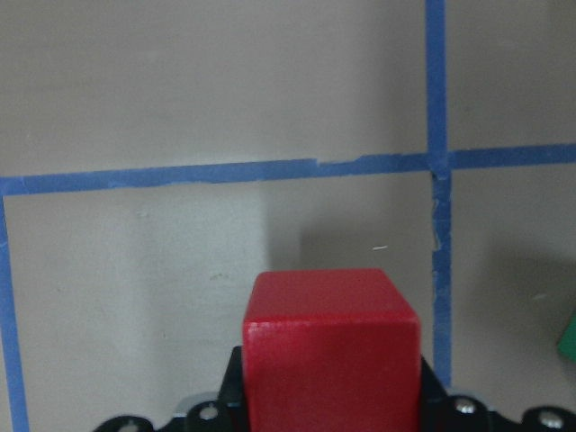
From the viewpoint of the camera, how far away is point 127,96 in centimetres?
21.8

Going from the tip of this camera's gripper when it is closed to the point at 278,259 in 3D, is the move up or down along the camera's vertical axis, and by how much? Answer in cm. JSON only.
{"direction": "up", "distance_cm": 3.5}

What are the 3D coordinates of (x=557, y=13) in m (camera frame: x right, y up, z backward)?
(0.132, 0.102, -0.205)

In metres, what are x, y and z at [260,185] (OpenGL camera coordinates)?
(-0.016, 0.017, -0.220)

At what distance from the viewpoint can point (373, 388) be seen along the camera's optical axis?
12.2 cm

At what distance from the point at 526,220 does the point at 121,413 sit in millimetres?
246

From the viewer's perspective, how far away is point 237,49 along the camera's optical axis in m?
0.214

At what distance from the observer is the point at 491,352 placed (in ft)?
0.737

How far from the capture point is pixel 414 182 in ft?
0.712

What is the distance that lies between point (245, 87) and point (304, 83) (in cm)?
3.1

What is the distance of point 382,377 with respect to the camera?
122 mm

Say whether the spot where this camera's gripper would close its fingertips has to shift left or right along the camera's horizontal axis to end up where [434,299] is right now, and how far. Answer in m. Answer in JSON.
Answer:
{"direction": "right", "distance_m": 0.064}

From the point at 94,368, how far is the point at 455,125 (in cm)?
23.6

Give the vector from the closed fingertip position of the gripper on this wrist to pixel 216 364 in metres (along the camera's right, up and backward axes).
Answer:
(-0.053, -0.024, -0.071)

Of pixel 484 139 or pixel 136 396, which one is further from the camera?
pixel 136 396

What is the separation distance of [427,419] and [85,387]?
0.645ft

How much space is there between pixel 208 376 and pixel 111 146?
0.136 m

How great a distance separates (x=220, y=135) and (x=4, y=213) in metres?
0.126

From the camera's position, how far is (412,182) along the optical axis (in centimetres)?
21.7

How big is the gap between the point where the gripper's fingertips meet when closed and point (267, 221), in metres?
0.087

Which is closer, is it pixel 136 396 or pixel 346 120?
pixel 346 120

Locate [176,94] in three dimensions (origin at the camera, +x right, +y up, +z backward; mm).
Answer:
(-59, 64, -217)

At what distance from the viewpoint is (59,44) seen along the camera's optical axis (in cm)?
21.7

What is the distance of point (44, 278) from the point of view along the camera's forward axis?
23.0 cm

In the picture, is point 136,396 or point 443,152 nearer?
point 443,152
